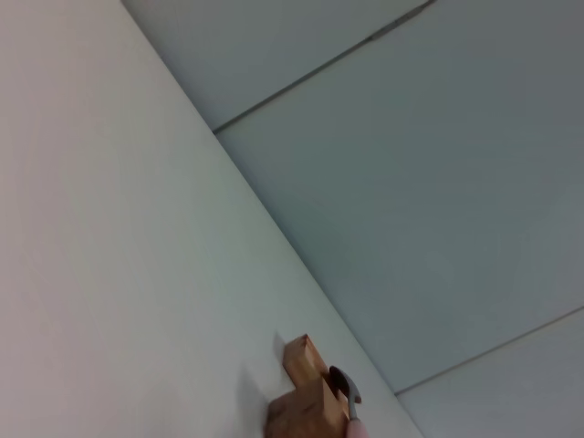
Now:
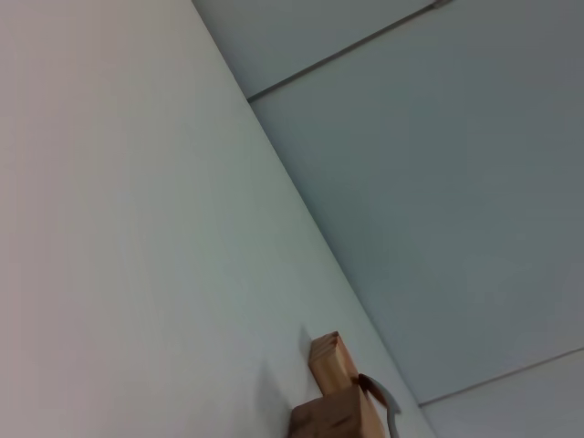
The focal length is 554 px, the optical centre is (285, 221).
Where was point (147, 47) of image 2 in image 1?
[123, 108]
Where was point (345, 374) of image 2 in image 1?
[314, 369]
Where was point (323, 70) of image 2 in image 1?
[280, 100]
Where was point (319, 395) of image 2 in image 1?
[292, 388]
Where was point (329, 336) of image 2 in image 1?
[300, 338]
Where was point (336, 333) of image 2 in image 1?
[305, 335]
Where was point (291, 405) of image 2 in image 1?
[268, 399]
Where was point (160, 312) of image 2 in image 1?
[156, 333]
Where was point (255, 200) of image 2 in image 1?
[226, 225]
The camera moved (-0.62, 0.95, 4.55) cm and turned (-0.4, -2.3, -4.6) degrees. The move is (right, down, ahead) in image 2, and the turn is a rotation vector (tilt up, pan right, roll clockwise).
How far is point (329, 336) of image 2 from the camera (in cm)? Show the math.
Same point in image 1: (300, 338)
Lens distortion: small
Without the rotation = (300, 338) rotated by (0.4, 2.3, 4.6) degrees = (313, 336)
Parallax in x = 313 − 329 = -16 px
Pixels from centre = 313 − 285 = 28 px
Depth = (focal length × move right − pixels from centre × move ahead) / parallax = (554 × (-0.62) − 28 × 4.55) / (-16) = (-343.48 − 127.4) / (-16) = -470.88 / (-16) = 29.4 cm
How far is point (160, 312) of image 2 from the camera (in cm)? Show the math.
Same point in image 1: (156, 333)
Lens distortion: small
Without the rotation = (156, 333) rotated by (0.4, 2.3, 4.6) degrees = (171, 318)
Parallax in x = 171 − 160 = 11 px
Pixels from centre = 171 − 285 = -114 px
Depth = (focal length × move right − pixels from centre × move ahead) / parallax = (554 × (-0.62) − (-114) × 4.55) / 11 = (-343.48 − (-518.7)) / 11 = 175.22 / 11 = 15.9 cm
